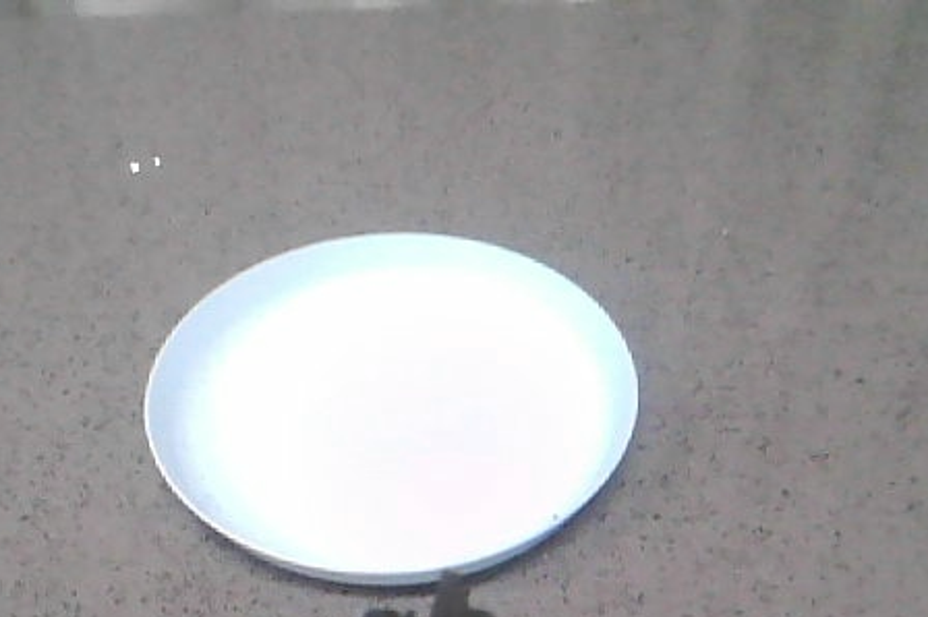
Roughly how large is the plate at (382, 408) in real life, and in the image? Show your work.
Physical span ≈ 18.0 cm
Edge pixels: (146, 409), (634, 409)
Span in pixels = 634 - 146 = 488 px
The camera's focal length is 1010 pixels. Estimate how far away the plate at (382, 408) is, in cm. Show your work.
Depth = focal length · physical span / span in pixels = 1010 · 18.0 / 488 = 37.3 cm
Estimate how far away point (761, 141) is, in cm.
52.6
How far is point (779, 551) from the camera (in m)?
0.347
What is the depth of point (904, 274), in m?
0.446
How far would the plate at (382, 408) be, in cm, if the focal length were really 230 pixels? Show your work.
Depth = focal length · physical span / span in pixels = 230 · 18.0 / 488 = 8.5 cm
